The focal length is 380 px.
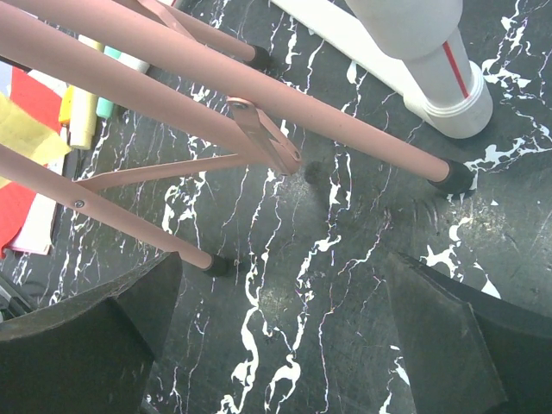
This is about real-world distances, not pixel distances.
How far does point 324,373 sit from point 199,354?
13.0cm

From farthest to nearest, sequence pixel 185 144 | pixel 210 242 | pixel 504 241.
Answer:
pixel 185 144 → pixel 210 242 → pixel 504 241

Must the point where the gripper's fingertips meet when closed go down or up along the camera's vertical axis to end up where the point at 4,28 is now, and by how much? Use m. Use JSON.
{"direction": "up", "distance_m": 0.084}

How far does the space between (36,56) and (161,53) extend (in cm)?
5.5

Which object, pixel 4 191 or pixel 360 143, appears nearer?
pixel 360 143

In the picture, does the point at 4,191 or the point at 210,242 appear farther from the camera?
the point at 4,191

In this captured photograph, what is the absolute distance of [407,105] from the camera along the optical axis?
0.243 m

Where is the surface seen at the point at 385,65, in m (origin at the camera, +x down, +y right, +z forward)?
(-0.095, 0.074, 0.250)

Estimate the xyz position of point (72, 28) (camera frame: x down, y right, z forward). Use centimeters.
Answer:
(-5.8, -6.6, 12.3)

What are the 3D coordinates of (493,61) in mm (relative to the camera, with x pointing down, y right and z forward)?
(-92, 138, 232)

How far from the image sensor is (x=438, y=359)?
0.317 feet

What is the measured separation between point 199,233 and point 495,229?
0.837ft

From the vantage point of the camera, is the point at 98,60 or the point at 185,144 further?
the point at 185,144

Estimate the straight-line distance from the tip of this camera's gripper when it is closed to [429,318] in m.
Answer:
0.063

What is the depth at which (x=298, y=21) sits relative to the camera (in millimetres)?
320

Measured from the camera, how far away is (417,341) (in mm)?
113

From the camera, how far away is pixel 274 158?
0.222 m

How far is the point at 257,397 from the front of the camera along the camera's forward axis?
29.5 cm

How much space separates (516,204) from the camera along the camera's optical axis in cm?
21.1

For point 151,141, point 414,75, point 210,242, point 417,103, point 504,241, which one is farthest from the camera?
point 151,141

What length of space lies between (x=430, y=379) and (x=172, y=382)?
1.024 ft

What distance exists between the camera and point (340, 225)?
0.277m

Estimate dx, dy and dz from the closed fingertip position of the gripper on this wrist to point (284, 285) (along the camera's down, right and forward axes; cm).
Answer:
(4.2, 0.4, 14.9)

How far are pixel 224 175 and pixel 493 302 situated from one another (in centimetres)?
29.5

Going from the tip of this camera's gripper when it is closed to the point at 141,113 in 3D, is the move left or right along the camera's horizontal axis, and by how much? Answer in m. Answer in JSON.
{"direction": "left", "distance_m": 0.067}

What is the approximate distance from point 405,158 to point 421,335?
0.105m

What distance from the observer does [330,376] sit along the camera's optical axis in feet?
0.855
